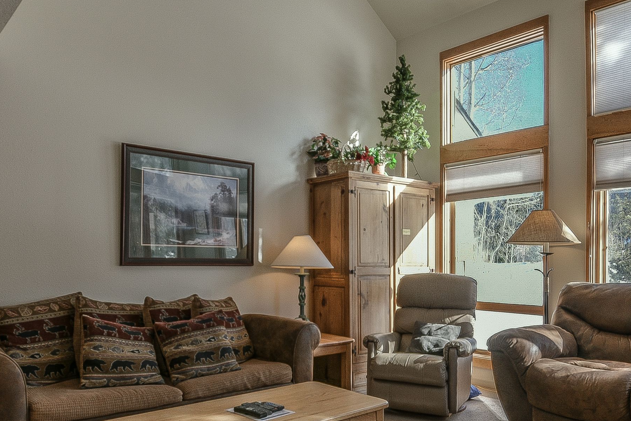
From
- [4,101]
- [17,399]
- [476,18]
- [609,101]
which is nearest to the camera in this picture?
[17,399]

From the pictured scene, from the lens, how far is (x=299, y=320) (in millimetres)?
3960

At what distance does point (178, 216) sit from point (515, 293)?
307cm

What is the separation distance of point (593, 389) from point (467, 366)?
112cm

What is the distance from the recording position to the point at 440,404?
12.3 feet

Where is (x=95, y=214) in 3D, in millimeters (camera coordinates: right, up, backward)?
(-1530, -43, -3983)

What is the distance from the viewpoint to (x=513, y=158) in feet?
17.2

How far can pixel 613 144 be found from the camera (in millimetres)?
4638

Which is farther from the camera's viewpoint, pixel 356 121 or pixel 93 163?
pixel 356 121

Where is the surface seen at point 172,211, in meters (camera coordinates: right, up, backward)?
(-1.08, -0.03, -4.31)

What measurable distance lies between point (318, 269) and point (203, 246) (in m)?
1.05

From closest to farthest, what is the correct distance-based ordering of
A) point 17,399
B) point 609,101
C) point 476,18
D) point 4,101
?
point 17,399 → point 4,101 → point 609,101 → point 476,18

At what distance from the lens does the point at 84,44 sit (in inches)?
159

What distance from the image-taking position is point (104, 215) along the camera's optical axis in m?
4.02

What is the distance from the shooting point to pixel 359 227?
16.2 feet

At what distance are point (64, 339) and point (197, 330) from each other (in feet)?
2.63

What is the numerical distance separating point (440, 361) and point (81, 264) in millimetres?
2578

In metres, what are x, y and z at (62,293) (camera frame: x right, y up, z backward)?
(-1.70, -0.57, -3.79)

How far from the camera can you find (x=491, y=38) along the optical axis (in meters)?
5.49

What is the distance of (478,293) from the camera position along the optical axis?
5.40 metres

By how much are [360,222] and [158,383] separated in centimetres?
233

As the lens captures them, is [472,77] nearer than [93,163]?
No
